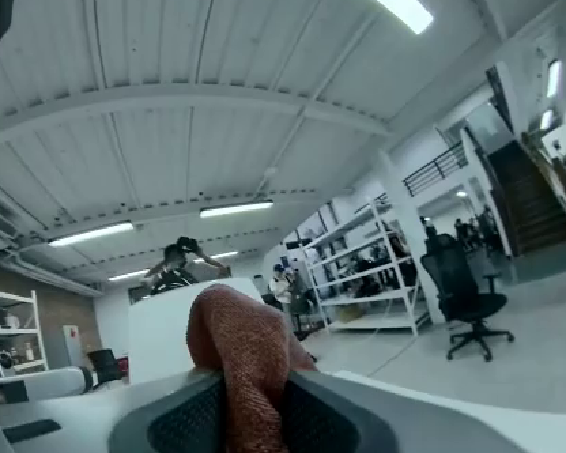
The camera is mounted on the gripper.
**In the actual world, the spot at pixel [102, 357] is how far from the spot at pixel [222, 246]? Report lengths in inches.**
roughly 139.1 in

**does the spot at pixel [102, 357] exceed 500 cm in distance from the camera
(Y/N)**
N

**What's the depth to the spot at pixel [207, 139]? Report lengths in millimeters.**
roughly 2187 mm

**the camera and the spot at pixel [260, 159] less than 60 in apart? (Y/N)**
N

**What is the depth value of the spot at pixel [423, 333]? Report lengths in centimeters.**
roughly 220.8 cm

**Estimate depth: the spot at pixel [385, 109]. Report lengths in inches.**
roughly 102.9 in

